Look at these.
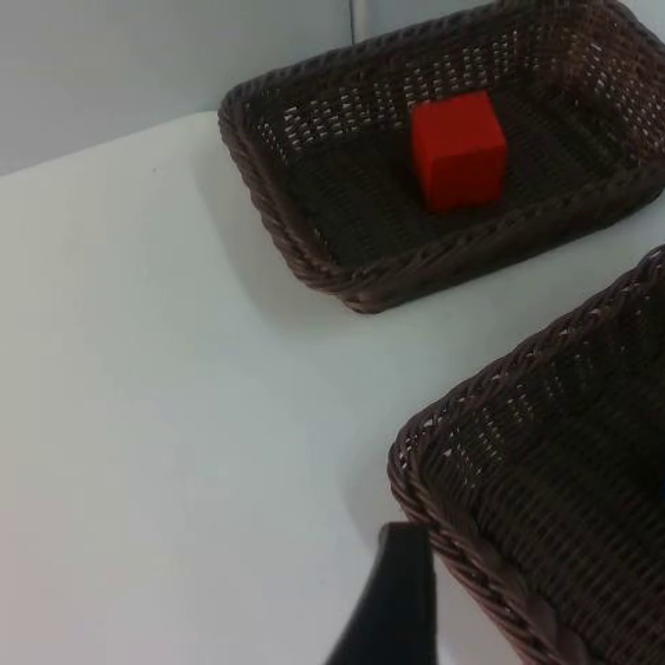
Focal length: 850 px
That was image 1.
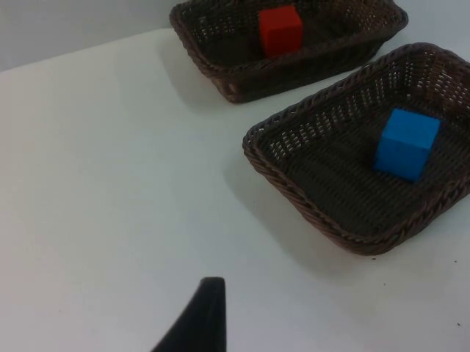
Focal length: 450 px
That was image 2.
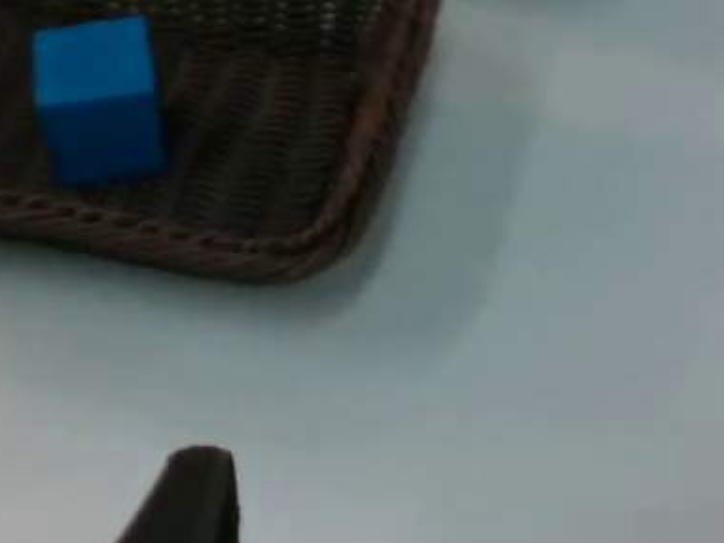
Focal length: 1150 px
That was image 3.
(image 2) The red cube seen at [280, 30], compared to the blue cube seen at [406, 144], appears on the left side in the image.
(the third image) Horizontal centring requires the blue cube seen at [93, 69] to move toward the right.
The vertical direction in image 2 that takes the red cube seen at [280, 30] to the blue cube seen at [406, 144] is down.
